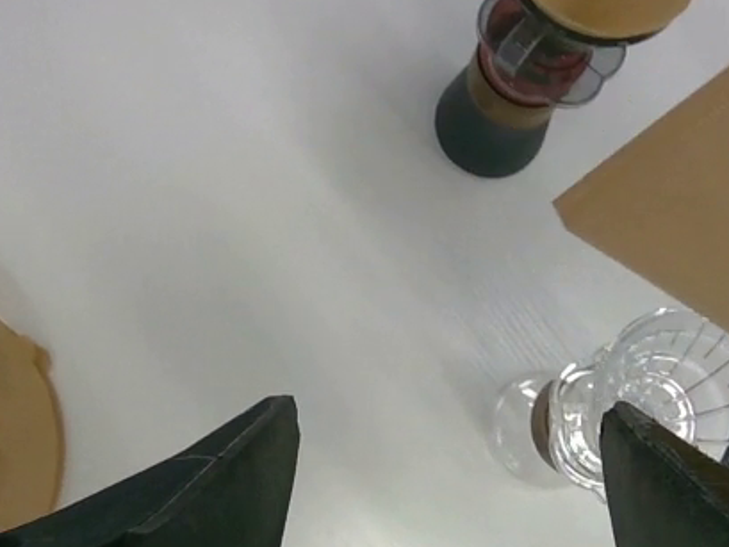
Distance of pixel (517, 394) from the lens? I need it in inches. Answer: 20.4 in.
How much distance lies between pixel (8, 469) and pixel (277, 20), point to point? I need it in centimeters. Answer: 38.0 cm.
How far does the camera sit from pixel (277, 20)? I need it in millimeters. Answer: 578 mm.
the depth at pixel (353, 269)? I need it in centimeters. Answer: 53.2 cm.
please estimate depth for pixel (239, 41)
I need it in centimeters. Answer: 57.1 cm.
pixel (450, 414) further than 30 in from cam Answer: No.
